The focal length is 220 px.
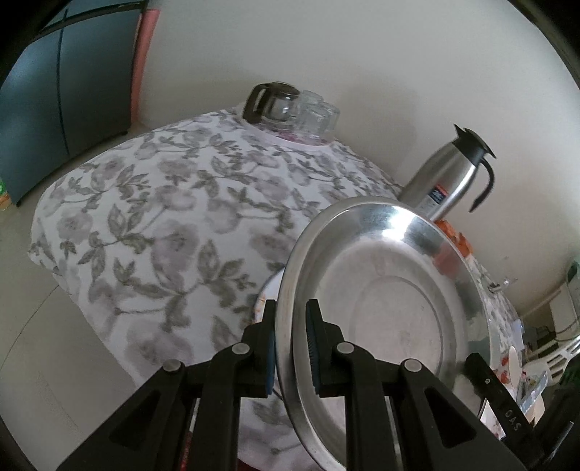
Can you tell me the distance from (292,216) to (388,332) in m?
0.228

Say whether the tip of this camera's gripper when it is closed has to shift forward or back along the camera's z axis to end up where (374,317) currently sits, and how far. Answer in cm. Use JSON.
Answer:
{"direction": "forward", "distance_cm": 3.2}

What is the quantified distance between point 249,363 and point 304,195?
13.32 inches

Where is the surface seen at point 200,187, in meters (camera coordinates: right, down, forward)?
(-0.135, -0.094, 0.310)

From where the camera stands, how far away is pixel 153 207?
0.855 feet

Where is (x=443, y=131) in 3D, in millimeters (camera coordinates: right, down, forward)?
(434, -331, 448)

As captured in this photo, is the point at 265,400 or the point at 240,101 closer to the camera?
the point at 265,400

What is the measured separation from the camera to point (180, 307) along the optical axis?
207 millimetres

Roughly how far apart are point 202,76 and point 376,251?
99.3 centimetres

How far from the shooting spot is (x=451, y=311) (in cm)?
18.6

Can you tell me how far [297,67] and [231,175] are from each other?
1.648 ft

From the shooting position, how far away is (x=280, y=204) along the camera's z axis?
0.344 m

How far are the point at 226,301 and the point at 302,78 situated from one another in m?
0.682

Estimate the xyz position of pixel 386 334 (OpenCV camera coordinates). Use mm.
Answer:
(79, 69, 159)

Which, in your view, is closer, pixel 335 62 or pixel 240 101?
pixel 335 62

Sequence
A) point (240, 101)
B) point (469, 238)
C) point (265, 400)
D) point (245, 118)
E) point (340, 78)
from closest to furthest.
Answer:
point (265, 400), point (245, 118), point (340, 78), point (469, 238), point (240, 101)

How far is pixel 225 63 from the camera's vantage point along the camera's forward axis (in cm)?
60.6

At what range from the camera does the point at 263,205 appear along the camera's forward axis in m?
0.331

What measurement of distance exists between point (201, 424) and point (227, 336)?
0.580ft

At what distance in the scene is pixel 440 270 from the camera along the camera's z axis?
0.658 feet

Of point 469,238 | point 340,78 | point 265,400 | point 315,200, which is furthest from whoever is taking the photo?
point 469,238

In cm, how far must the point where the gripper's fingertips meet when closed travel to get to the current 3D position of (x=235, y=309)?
11.7

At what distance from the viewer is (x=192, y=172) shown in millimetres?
323

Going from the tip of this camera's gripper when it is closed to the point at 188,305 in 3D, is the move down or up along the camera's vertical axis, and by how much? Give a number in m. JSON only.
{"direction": "down", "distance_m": 0.024}

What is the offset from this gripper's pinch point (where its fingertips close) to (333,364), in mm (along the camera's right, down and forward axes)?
(16, 7, -59)

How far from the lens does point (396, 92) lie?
1.483ft

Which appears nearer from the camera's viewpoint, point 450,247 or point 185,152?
point 450,247
